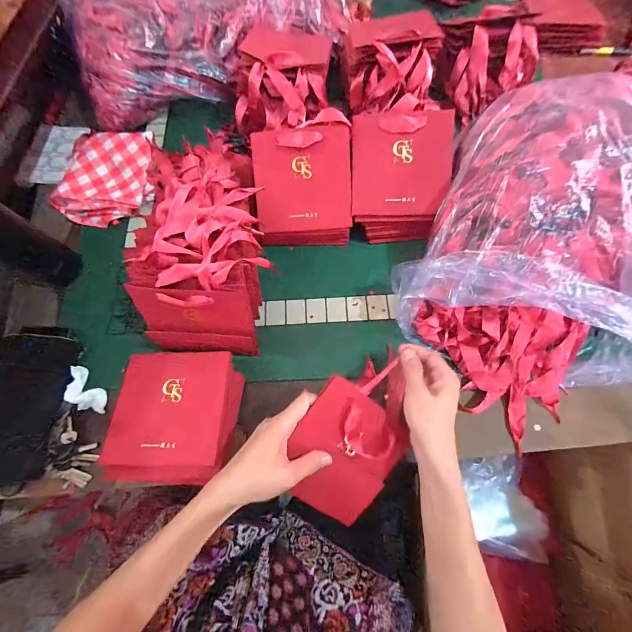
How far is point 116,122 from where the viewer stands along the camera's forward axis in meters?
0.568

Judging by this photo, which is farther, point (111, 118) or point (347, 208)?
point (111, 118)

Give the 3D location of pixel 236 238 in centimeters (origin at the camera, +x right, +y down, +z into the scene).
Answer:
(-9.6, -9.4, 39.2)

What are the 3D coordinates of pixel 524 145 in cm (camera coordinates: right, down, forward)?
(24.5, -20.0, 38.3)

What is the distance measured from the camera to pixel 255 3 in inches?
21.81

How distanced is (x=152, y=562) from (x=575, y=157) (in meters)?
0.596

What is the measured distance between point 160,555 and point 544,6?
3.599 feet

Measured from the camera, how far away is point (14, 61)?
0.482 meters

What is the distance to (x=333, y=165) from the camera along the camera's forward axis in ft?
1.528

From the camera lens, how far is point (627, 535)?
54.1 centimetres

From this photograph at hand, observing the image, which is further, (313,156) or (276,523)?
(276,523)

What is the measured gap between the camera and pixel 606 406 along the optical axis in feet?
1.335

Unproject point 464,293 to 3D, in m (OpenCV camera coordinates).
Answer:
(0.181, -0.028, 0.398)

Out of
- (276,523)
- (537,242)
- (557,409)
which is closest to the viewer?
(537,242)

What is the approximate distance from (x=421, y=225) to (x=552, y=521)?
0.689 meters

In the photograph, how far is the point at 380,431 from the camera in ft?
1.262

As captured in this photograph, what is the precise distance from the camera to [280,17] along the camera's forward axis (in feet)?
1.860

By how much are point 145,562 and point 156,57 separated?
2.397 ft

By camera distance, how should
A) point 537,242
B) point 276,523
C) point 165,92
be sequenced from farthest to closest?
point 165,92 → point 276,523 → point 537,242

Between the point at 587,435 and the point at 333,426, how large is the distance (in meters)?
0.320

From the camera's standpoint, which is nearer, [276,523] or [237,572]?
[237,572]

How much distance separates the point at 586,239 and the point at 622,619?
2.117ft

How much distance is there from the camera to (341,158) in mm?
463
